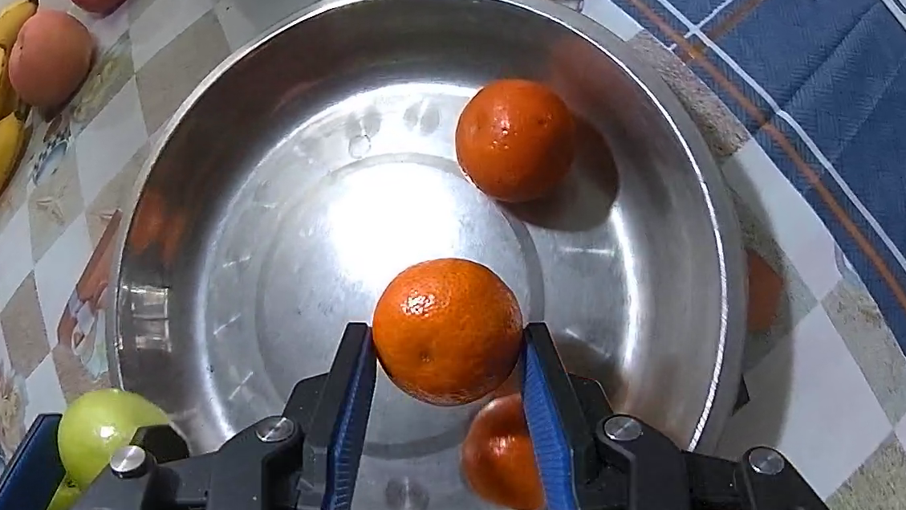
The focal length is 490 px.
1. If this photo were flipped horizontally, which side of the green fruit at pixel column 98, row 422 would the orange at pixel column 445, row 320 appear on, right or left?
Left.
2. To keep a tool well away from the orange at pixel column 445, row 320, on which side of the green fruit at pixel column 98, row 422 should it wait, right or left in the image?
Left.
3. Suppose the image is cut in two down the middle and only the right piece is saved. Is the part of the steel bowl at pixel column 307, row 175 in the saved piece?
No.
